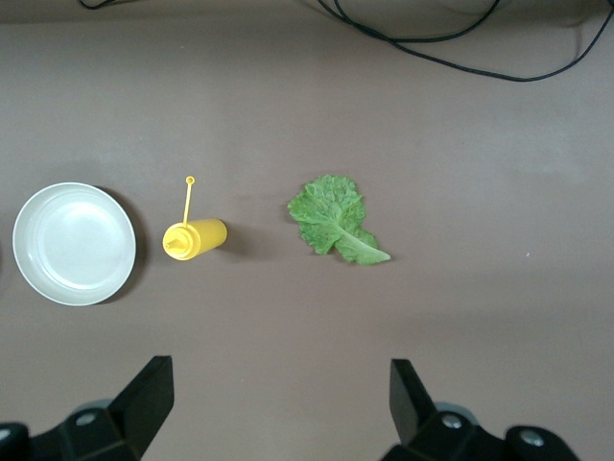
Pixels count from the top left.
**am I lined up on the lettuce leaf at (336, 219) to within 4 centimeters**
No.

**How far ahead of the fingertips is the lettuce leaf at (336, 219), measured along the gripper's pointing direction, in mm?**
417 millimeters.

